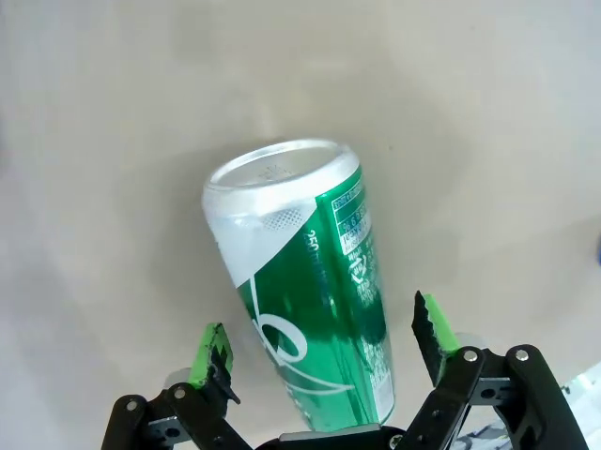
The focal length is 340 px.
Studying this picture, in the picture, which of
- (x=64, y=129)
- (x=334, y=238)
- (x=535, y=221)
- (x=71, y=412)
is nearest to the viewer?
(x=334, y=238)

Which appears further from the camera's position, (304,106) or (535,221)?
(535,221)

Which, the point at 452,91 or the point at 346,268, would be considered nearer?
the point at 346,268

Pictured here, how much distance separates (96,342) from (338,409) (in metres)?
0.136

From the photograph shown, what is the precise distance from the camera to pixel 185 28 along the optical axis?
4.12 inches

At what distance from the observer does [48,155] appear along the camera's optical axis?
115mm

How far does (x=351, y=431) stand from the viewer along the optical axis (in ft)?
0.248

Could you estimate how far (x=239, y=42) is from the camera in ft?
0.360

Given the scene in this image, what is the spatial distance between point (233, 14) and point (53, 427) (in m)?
0.326

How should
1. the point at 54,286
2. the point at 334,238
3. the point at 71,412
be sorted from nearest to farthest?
the point at 334,238, the point at 54,286, the point at 71,412

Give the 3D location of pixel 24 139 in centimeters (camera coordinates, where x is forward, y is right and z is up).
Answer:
(11.0, -12.1, 4.0)

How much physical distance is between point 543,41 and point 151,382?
285 millimetres

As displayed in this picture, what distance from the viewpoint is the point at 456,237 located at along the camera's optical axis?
159 mm

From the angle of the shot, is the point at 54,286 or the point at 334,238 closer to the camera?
the point at 334,238

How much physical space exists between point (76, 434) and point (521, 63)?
0.394 meters

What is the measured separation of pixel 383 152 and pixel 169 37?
0.096 meters

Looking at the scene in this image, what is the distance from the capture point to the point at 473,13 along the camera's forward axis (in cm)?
11.2

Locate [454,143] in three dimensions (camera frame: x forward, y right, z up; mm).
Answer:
(137, 68, 38)

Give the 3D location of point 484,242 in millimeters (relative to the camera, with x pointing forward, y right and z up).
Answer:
(162, 97, -6)

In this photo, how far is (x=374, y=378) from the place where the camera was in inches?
4.65

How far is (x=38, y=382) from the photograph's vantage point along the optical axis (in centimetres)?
17.3

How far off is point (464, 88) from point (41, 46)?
0.592 ft

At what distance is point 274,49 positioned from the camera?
11.3 centimetres
